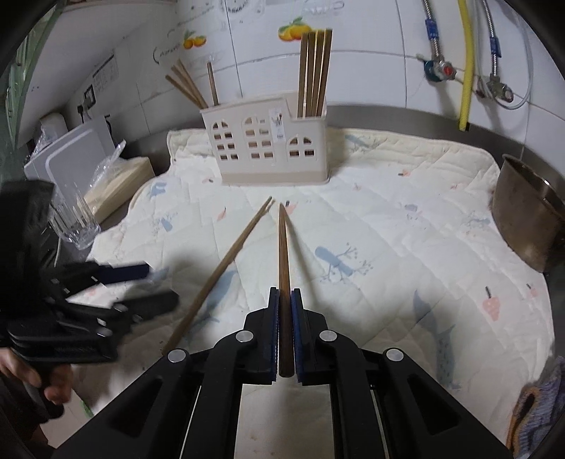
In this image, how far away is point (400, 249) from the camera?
0.205 m

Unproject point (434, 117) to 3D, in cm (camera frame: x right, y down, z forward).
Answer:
(27.5, -22.2, 27.4)

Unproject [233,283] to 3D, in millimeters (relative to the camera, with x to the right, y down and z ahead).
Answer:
(-47, 42, 203)

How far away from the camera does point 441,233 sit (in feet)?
0.692

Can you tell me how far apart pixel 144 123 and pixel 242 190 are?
45.4 cm

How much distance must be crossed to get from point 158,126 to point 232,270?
0.532 m

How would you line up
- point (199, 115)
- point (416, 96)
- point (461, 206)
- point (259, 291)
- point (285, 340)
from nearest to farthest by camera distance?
point (285, 340), point (259, 291), point (461, 206), point (416, 96), point (199, 115)

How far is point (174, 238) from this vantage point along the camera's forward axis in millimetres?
274

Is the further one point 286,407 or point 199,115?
point 199,115

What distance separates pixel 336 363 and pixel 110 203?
560 mm

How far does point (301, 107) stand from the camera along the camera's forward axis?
247 millimetres

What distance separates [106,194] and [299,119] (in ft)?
1.535

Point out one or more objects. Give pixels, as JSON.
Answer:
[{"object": "metal pot", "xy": [526, 219]}]

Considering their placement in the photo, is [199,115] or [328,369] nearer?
[328,369]

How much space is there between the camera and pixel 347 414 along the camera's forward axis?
0.042m

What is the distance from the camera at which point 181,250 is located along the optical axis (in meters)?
0.253

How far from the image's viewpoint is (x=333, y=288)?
18.5cm

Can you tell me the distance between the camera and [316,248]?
22.5 cm
